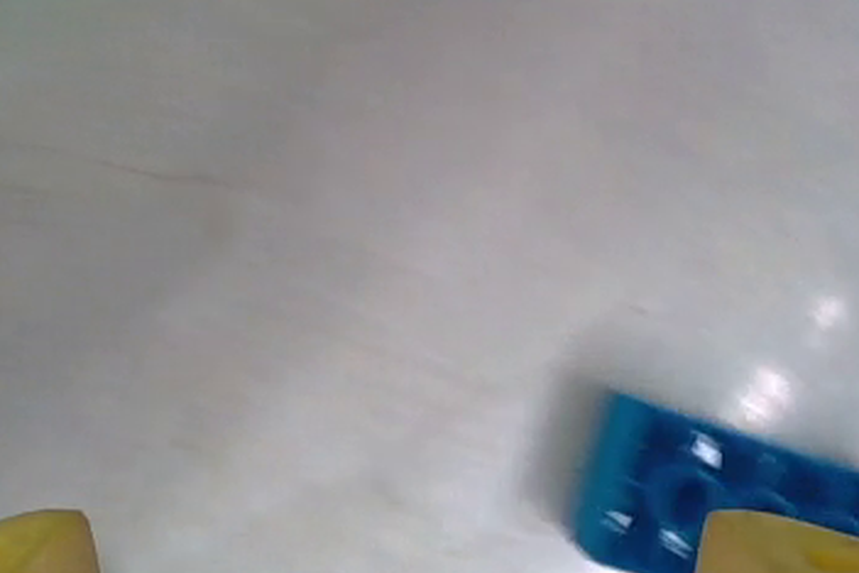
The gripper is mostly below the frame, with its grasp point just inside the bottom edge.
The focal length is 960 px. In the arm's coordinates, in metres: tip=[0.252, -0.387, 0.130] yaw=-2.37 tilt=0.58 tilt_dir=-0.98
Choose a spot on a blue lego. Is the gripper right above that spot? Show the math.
Blue lego: pixel (661, 466)
Where the gripper would land: (333, 429)
Gap right in the image ≈ 0.064 m
Gap up in the image ≈ -0.007 m
Image right, in the arm's axes = (cos(yaw), sin(yaw)) = (cos(-2.37), sin(-2.37)) = (-0.717, -0.697)
Image up, in the arm's axes = (-sin(yaw), cos(yaw)) = (0.697, -0.717)
Move = gap right × image right + gap up × image up = 0.064 × (-0.717, -0.697) + (-0.007) × (0.697, -0.717) = (-0.051, -0.040) m
Target = tip + move = (0.252, -0.387) + (-0.051, -0.040) = (0.201, -0.427) m
Length of the move = √((-0.051)² + (-0.040)²) = 0.065 m
Lined up (within 0.02 m)? 0.065 ≥ 0.02, so no
